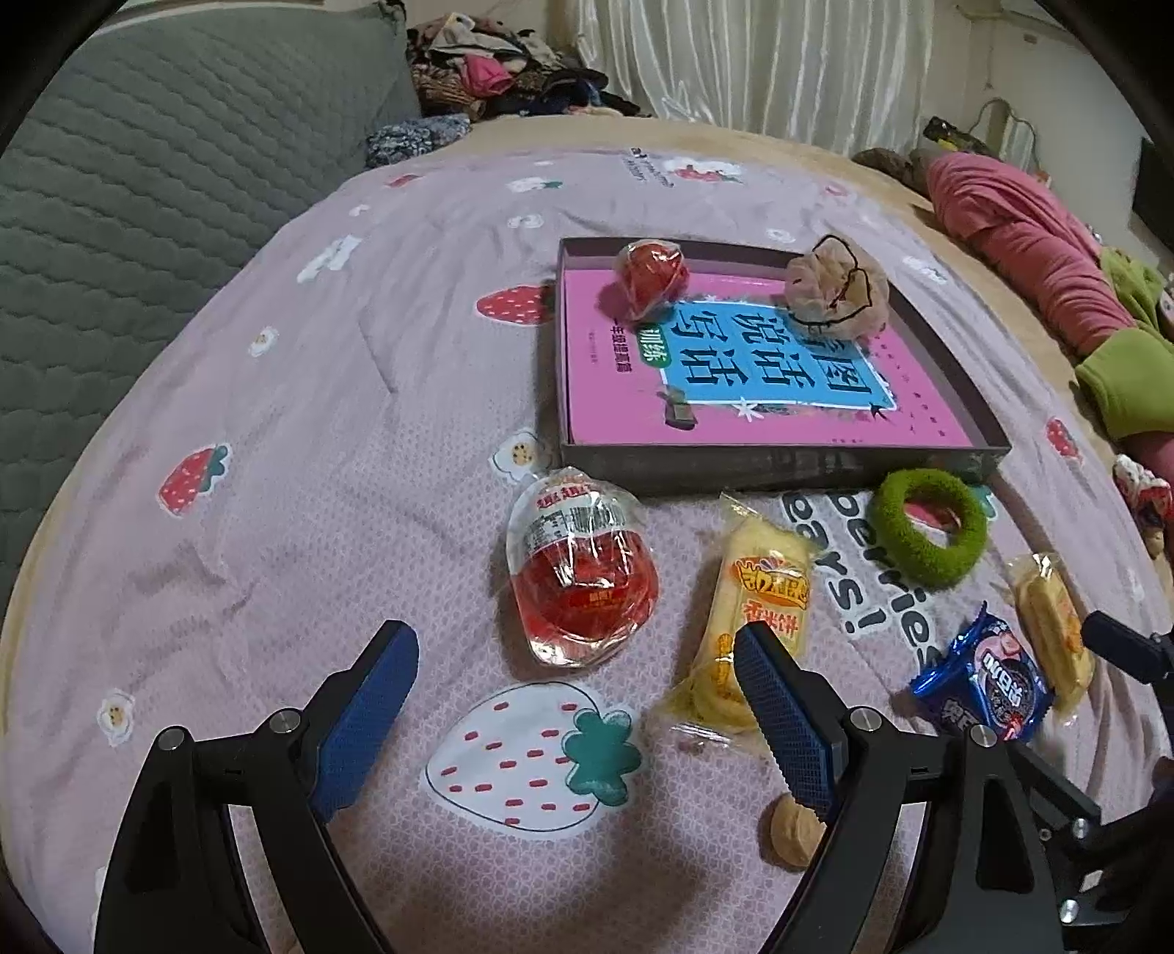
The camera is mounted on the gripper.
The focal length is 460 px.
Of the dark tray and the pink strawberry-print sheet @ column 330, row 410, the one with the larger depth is the pink strawberry-print sheet.
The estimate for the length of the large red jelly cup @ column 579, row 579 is 7 cm.
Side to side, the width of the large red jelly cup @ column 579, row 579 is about 5 cm.
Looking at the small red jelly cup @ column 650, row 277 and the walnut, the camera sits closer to the walnut.
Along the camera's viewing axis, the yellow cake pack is 15 cm out.
